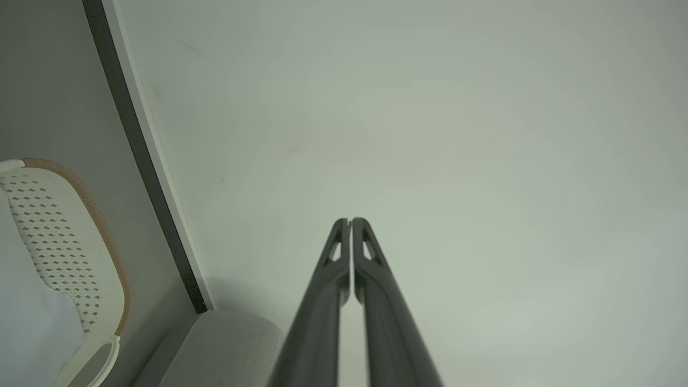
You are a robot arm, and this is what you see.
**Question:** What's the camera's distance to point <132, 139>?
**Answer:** Approximately 57.9 centimetres.

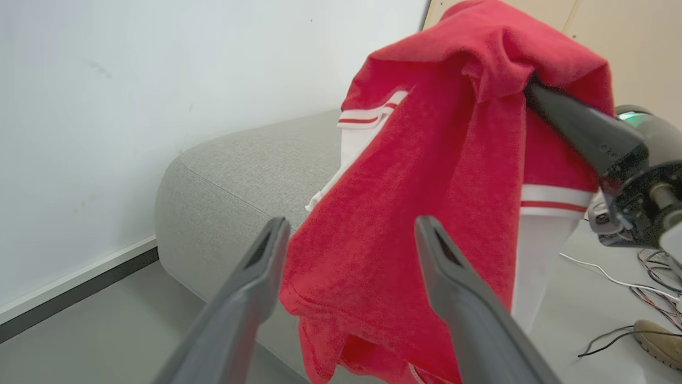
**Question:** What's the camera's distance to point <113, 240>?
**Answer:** Approximately 61.8 centimetres.

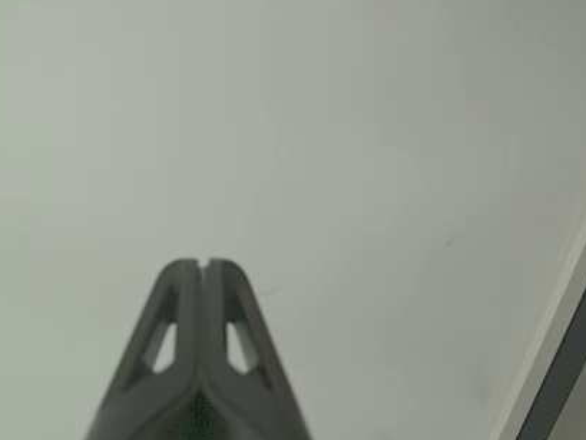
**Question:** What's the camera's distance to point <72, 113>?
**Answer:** Approximately 56.7 centimetres.

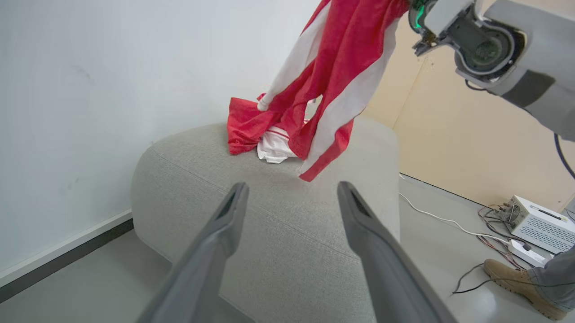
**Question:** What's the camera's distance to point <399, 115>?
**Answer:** Approximately 151.2 centimetres.

